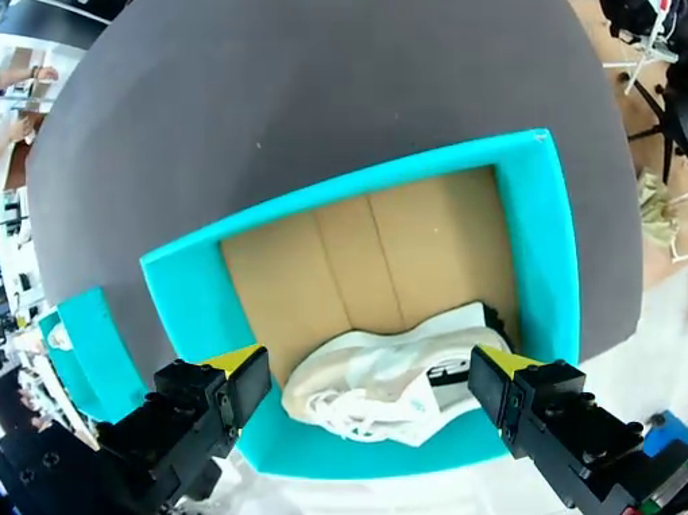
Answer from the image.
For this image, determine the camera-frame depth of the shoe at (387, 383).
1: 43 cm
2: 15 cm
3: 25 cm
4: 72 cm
3
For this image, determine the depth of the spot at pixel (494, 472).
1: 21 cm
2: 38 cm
2
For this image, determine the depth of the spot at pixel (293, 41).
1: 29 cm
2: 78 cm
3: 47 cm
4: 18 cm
1
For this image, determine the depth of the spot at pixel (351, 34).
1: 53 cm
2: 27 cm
2
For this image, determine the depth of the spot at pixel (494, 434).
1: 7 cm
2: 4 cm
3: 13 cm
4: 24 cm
4
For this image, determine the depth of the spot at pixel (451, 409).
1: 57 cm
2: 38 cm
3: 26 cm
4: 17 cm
3
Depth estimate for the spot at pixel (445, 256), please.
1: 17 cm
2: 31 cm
2
